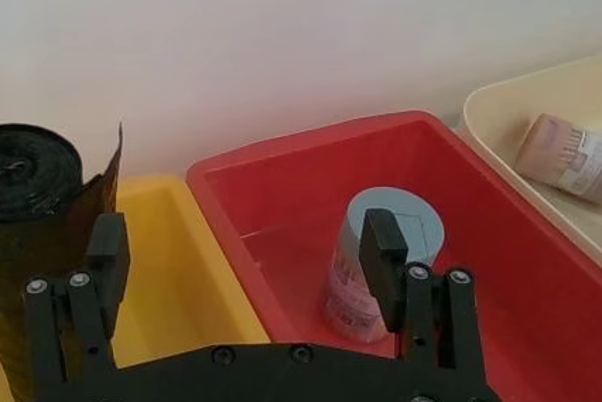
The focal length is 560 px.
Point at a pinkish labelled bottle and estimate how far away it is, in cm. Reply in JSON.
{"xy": [585, 160], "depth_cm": 42.6}
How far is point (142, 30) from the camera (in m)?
0.30
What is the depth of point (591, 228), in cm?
43.2
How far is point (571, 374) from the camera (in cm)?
32.4
